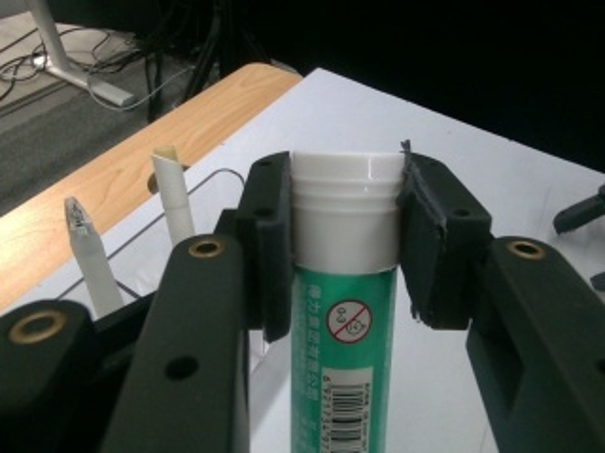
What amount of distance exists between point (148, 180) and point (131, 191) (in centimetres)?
2.0

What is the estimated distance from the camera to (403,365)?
26.7cm

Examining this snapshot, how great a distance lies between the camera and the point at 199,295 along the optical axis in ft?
0.220

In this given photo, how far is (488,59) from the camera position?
3.289 ft

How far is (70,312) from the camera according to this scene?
0.211 feet

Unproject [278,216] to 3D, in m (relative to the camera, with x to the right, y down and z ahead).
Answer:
(-0.005, -0.002, 0.082)

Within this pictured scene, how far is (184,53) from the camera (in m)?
1.796

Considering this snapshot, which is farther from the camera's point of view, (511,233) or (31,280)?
(511,233)

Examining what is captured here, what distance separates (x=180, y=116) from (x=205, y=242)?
42.6cm

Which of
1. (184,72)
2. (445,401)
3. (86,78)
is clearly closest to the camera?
(445,401)

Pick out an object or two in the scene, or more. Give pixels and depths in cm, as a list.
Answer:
- green tube [343, 369]: 10.2 cm
- white cap [348, 219]: 9.7 cm

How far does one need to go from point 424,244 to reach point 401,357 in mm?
204

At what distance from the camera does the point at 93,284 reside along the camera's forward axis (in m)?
0.171

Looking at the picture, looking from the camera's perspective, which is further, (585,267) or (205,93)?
(205,93)

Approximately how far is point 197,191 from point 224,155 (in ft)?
0.175

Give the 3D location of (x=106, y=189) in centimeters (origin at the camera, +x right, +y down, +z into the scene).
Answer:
(-17.9, -3.4, 38.1)

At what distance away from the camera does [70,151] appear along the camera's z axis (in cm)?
134.1

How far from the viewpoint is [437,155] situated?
42.4cm
